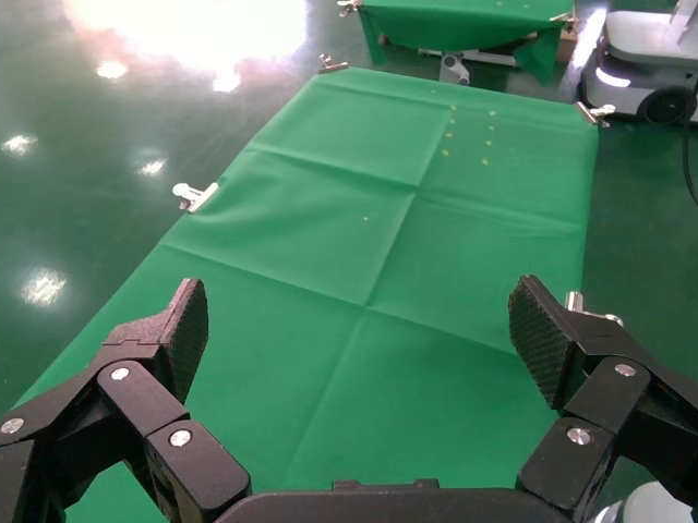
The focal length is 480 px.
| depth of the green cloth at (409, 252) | 26.8 inches |
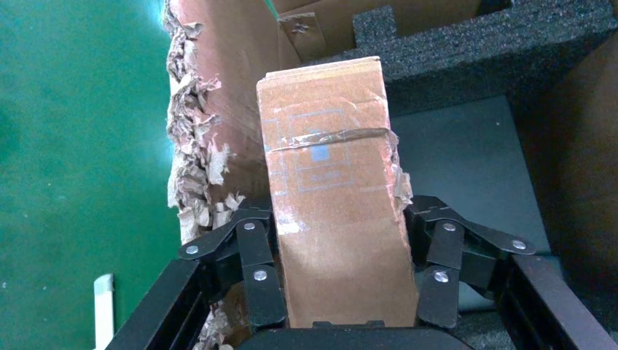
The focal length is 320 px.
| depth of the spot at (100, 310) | 15.9 inches |
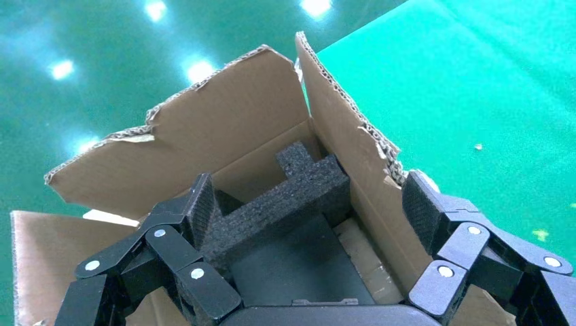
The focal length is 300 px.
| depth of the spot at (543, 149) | 13.9 inches |
